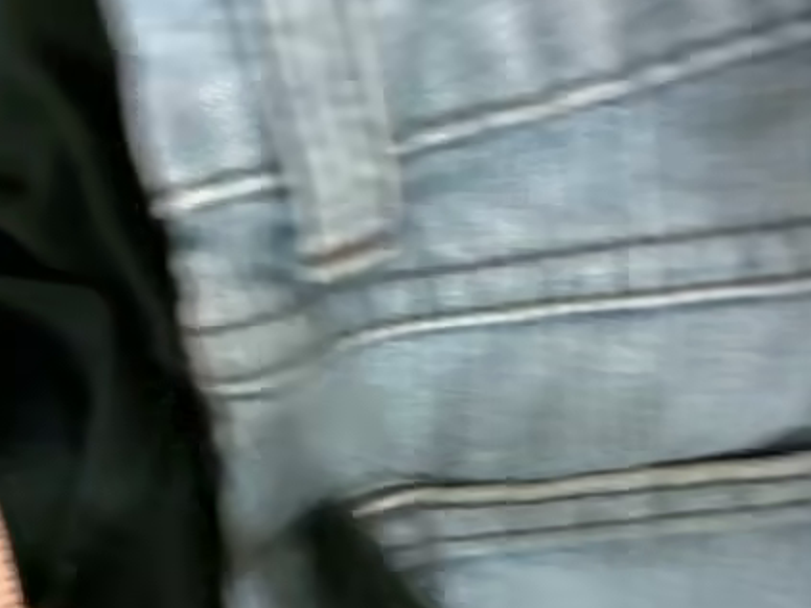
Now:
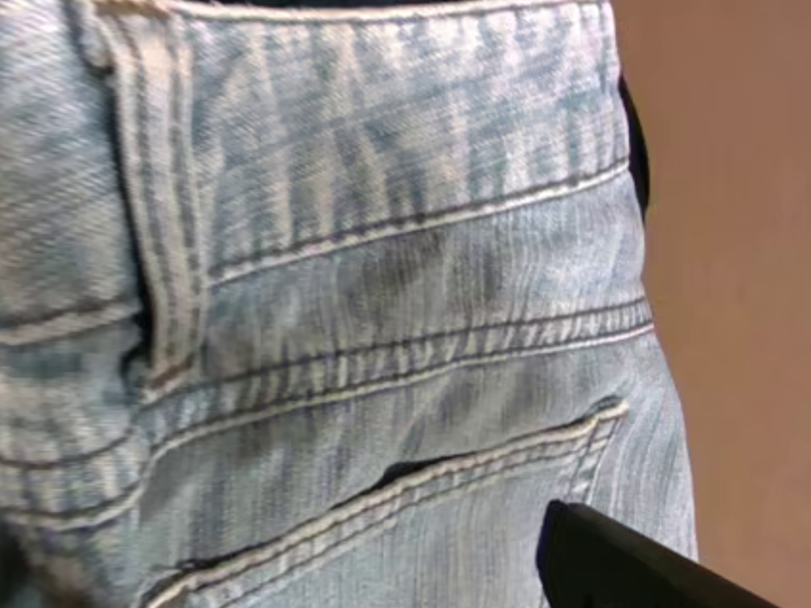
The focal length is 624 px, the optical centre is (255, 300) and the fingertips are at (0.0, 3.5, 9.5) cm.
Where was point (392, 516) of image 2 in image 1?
[797, 506]
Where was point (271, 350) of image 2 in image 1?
[524, 234]
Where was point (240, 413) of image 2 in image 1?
[481, 310]
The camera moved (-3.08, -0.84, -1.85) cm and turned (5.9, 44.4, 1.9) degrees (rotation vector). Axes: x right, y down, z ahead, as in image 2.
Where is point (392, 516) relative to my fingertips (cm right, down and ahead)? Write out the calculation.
In image 1: (797, 506)
Lens distortion: small
With the camera's turn undone = (797, 506) rotated by (-5.9, -44.4, -1.9) degrees = (229, 513)
Shift in x = 229 − 392 = -163 px
Pixels from centre = 229 − 255 = -26 px
Depth = (focal length × move right − pixels from centre × move ahead) ÷ shift = (624 × (-3.08) − (-26) × (-1.85)) ÷ (-163) = (-1921.92 − 48.1) ÷ (-163) = -1970.02 ÷ (-163) = 12.1 cm
Right of the camera = (x − centre x) × depth ÷ focal length = (392 − 255) × 12.1 ÷ 624 = 2.7 cm
Down from the camera = (y − centre y) × depth ÷ focal length = (516 − 300) × 12.1 ÷ 624 = 4.2 cm
From the fingertips = (right, down, depth) − fingertips = (2.7, 4.2, 12.1) − (0.0, 3.5, 9.5) = (2.7, 0.7, 2.6) cm
Is that point where the fingertips would close? no
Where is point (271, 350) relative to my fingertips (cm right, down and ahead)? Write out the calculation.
In image 1: (524, 234)
Lens distortion: small
With the camera's turn undone = (524, 234) rotated by (-5.9, -44.4, -1.9) degrees = (13, 302)
Shift in x = 13 − 271 = -258 px
Pixels from centre = 13 − 255 = -242 px
Depth = (focal length × move right − pixels from centre × move ahead) ÷ shift = (624 × (-3.08) − (-242) × (-1.85)) ÷ (-258) = (-1921.92 − 447.7) ÷ (-258) = -2369.62 ÷ (-258) = 9.2 cm
Right of the camera = (x − centre x) × depth ÷ focal length = (271 − 255) × 9.2 ÷ 624 = 0.2 cm
Down from the camera = (y − centre y) × depth ÷ focal length = (350 − 300) × 9.2 ÷ 624 = 0.7 cm
From the fingertips = (right, down, depth) − fingertips = (0.2, 0.7, 9.2) − (0.0, 3.5, 9.5) = (0.2, -2.8, -0.3) cm
Is that point where the fingertips would close? no
